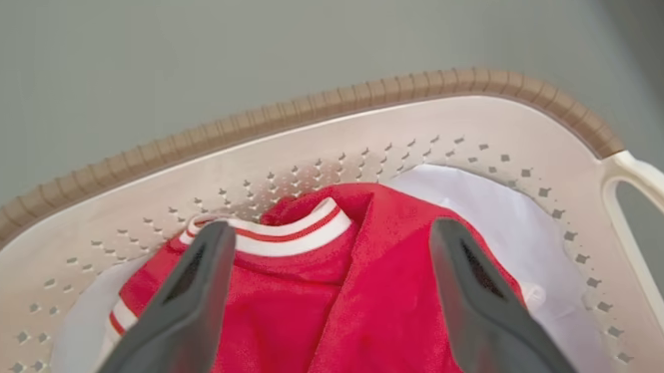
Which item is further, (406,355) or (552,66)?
(552,66)

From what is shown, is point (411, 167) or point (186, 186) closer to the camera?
point (186, 186)

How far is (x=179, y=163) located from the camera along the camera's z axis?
0.661 feet

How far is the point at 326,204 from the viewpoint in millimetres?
230

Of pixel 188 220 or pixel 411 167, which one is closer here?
pixel 188 220

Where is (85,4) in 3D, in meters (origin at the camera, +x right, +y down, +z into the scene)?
(-0.192, -0.142, 0.373)

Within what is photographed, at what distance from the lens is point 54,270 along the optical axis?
213 mm

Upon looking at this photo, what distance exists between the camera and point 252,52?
0.375m

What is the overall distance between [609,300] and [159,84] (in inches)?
12.62

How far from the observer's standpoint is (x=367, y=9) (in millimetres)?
394

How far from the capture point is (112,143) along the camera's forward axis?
1.129 ft

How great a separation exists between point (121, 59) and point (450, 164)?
25.7 cm

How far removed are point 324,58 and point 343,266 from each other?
0.204 meters

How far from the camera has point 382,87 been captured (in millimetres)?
207

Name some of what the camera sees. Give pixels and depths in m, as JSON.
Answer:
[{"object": "clothing", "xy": [332, 353], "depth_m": 0.227}, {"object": "basket", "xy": [383, 124], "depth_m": 0.225}]

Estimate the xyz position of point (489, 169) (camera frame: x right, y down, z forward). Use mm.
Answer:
(85, -9, 263)

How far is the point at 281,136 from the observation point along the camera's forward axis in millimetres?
210

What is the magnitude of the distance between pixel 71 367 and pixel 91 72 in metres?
0.221
